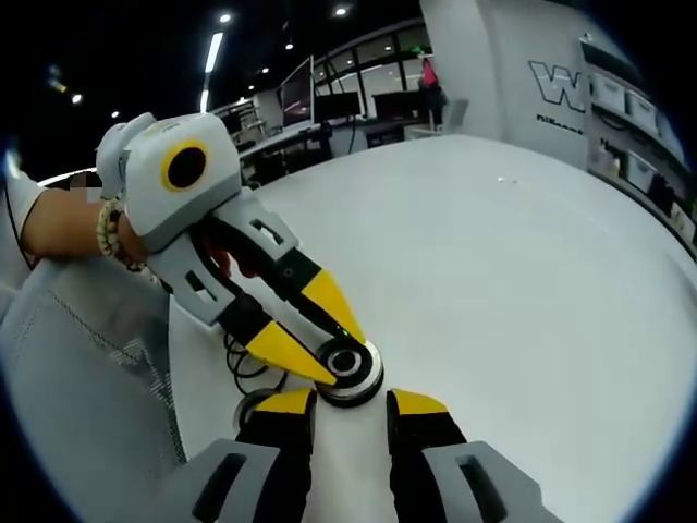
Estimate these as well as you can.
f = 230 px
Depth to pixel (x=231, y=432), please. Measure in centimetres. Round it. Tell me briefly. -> Depth: 11 cm.
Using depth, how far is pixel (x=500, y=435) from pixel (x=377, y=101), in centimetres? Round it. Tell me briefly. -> Roughly 360 cm.
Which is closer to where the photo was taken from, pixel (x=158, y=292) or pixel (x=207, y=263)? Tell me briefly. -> Pixel (x=207, y=263) is nearer.
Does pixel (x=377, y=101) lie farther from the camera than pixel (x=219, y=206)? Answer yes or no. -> Yes.
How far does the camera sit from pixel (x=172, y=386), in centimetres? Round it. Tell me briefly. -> About 14 cm from the camera.
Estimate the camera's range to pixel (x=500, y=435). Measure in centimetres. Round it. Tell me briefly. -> Looks like 9 cm.
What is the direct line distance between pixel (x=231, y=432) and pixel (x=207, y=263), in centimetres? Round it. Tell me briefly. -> approx 11 cm
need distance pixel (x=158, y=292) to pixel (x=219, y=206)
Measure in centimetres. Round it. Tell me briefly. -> About 23 cm.
